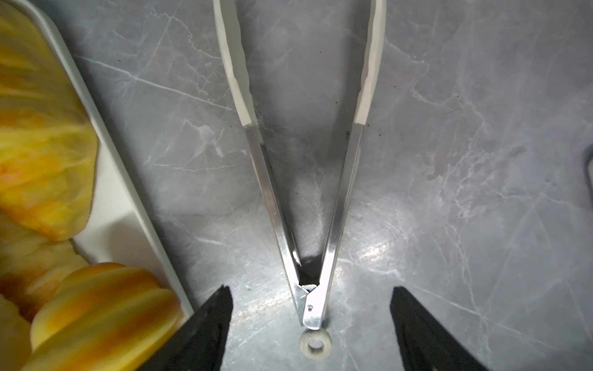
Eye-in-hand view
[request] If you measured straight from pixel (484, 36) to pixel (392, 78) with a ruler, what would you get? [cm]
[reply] 6.9 cm
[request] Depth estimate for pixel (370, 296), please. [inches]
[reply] 6.5 in
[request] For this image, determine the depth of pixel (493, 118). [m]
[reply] 0.152 m
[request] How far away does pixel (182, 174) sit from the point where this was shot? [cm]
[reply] 16.0 cm
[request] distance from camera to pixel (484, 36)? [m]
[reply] 0.148 m
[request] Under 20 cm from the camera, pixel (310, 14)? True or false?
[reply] true
